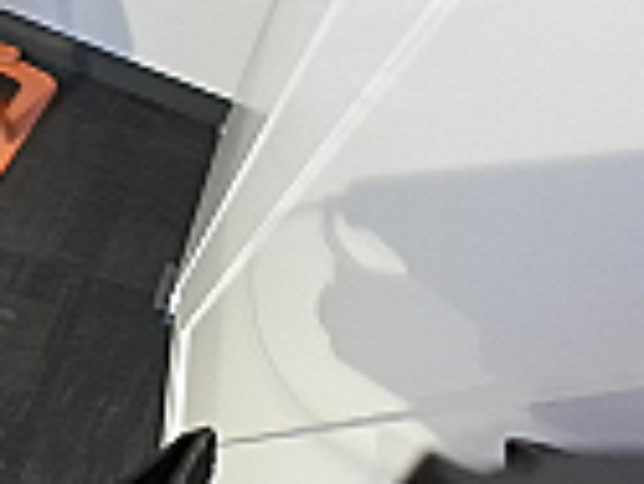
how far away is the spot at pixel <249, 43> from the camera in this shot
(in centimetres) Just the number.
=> 100.2
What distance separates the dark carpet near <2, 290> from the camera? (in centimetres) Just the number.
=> 81.0
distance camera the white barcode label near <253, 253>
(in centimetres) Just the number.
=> white barcode label not found
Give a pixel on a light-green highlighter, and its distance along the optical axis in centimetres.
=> not in the image
